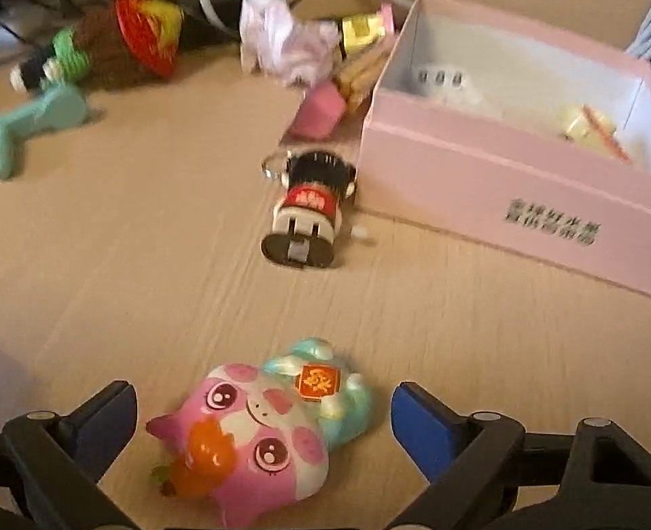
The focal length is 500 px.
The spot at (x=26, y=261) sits 21.6 centimeters from the camera.
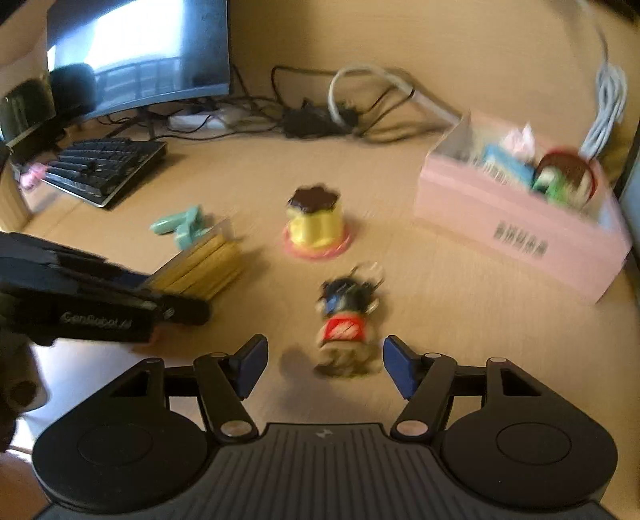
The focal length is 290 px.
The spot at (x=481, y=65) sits 28.6 centimeters from the camera.
